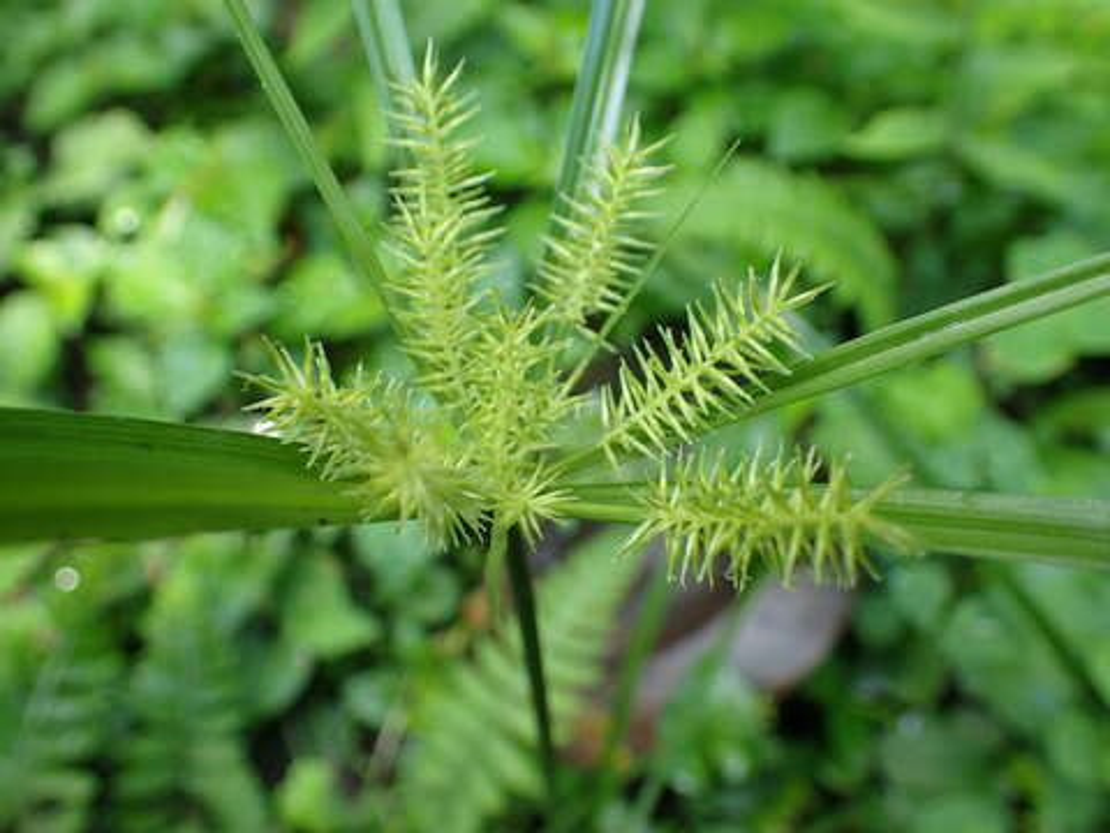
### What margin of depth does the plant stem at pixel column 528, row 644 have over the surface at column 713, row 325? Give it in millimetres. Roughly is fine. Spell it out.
Twenty-one millimetres.

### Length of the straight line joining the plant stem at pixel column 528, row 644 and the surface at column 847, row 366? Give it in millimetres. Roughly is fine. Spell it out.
Thirty-eight millimetres.

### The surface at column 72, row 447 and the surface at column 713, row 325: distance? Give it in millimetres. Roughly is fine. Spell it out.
Forty-three millimetres.

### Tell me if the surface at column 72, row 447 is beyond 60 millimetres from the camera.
Yes.

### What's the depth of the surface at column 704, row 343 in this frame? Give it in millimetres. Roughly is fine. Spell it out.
Ninety-six millimetres.

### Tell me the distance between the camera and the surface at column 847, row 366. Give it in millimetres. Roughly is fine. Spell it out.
One hundred one millimetres.

